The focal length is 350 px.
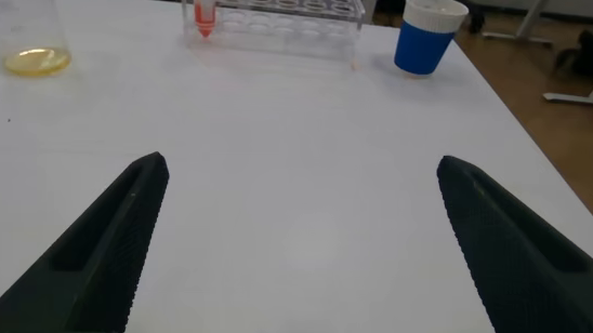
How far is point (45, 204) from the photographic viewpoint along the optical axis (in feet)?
1.13

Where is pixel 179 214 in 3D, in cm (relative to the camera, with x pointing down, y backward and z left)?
(4.8, -34.3, 11.8)

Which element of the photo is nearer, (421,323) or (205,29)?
(421,323)

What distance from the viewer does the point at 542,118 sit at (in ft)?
6.61

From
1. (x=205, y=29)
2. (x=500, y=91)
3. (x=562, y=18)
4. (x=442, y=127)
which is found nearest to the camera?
(x=442, y=127)

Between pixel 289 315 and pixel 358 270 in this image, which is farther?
pixel 358 270

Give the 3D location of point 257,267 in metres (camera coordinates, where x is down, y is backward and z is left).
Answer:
(0.091, -0.313, 0.036)

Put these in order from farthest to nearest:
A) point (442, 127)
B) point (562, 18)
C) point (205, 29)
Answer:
point (562, 18), point (205, 29), point (442, 127)

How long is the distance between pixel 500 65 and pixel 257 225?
105.51 inches

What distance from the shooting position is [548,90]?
2.30 metres

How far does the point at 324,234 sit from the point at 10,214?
31.6 cm

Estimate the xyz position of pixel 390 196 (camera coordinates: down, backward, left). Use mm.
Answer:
(34, -406, -106)

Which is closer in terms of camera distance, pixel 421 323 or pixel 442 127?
pixel 421 323

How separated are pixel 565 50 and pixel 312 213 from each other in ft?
10.71

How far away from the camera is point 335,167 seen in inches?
16.96

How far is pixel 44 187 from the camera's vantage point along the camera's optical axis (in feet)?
1.19

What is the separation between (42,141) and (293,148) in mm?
311

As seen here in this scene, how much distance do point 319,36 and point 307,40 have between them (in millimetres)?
23

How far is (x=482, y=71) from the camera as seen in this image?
2380 mm

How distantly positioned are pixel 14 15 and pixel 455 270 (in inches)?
26.13

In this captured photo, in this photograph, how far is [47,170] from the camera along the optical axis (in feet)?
1.25

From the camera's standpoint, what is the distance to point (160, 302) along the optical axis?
27.8cm

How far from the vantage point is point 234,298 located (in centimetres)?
28.9
